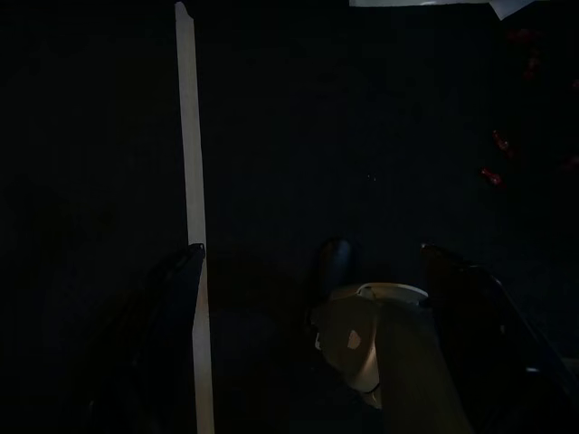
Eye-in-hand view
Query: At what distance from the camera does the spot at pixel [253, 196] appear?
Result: 26.1 in
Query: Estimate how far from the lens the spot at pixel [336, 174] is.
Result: 26.2 in
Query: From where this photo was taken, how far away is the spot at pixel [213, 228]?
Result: 26.1 in
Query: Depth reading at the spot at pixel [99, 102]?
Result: 25.9 in
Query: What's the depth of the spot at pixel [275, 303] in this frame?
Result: 26.1 in
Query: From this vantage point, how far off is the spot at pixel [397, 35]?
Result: 26.2 in
